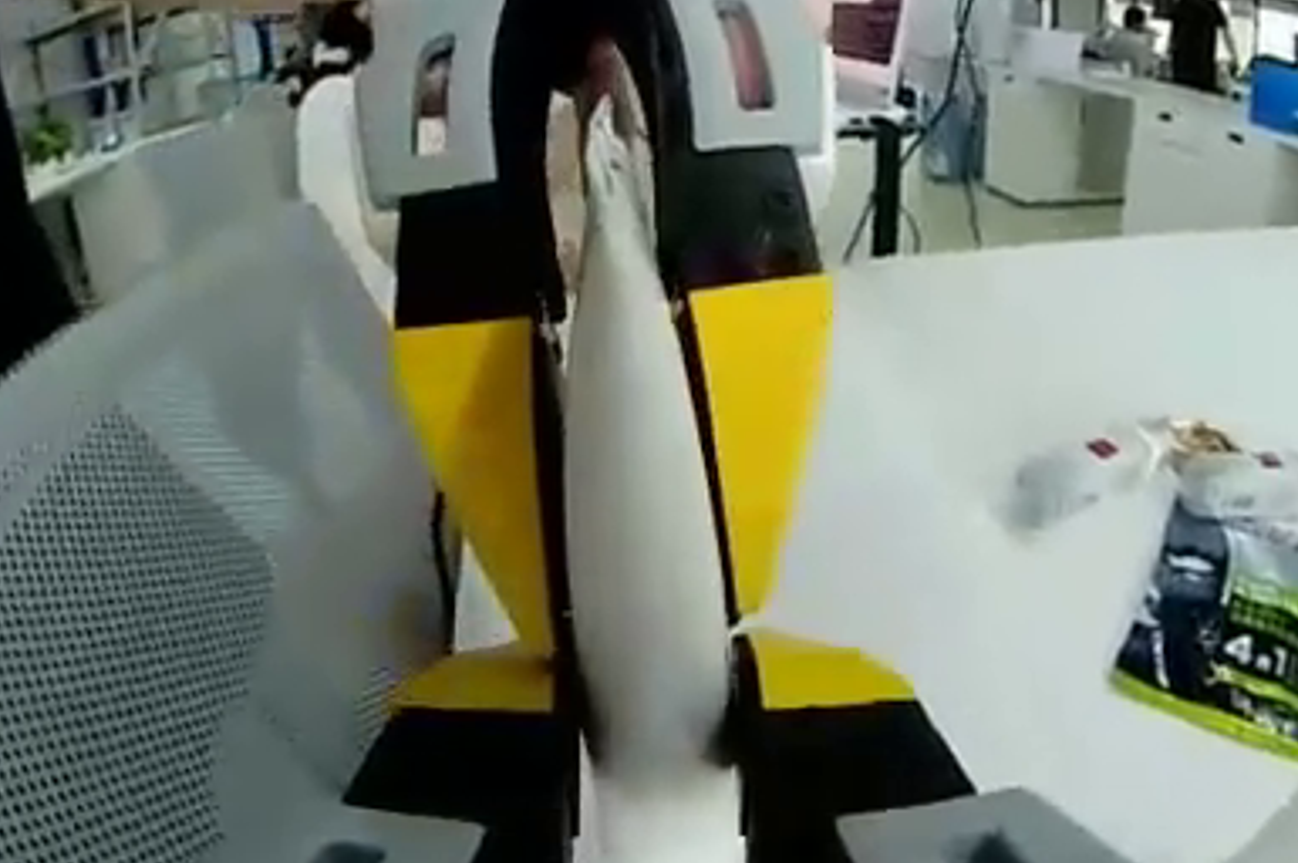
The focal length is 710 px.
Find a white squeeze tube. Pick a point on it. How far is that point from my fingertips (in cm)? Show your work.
Where the fingertips would meet: pixel (720, 618), depth ≈ 12.8 cm
White squeeze tube: pixel (645, 574), depth ≈ 8.6 cm
Forward = object depth - fingertip depth = 8.6 - 12.8 = -4.2 cm
Right of the fingertips ≈ -1.3 cm
Down from the fingertips ≈ -2.4 cm
Distance = sqrt(forward^2 + right^2 + down^2) = sqrt((-4.2)^2 + (-1.3)^2 + (-2.4)^2) = 5.0 cm
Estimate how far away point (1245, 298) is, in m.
0.539
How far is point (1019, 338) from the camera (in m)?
0.496
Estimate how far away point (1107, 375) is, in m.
0.435
